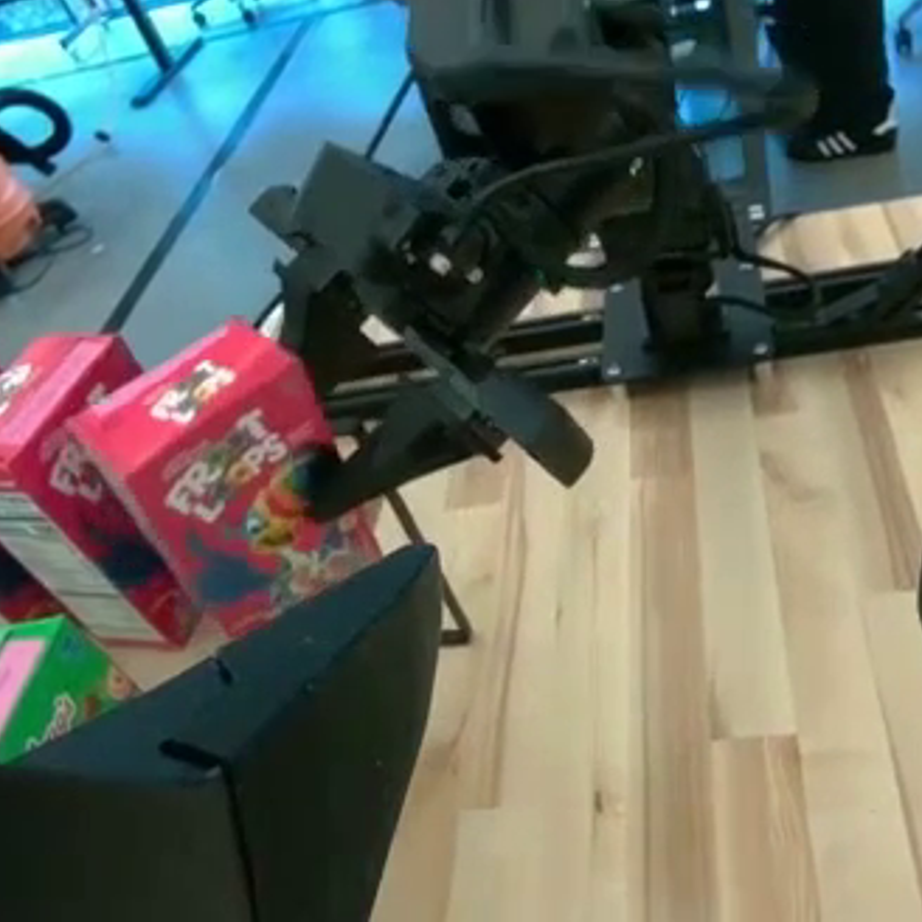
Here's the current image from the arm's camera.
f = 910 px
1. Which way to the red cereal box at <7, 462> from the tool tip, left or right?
Left
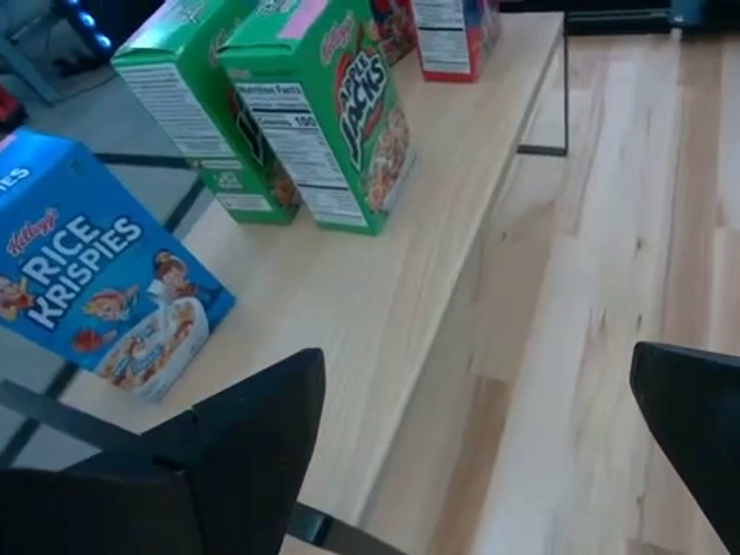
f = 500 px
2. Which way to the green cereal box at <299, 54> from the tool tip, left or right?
Left
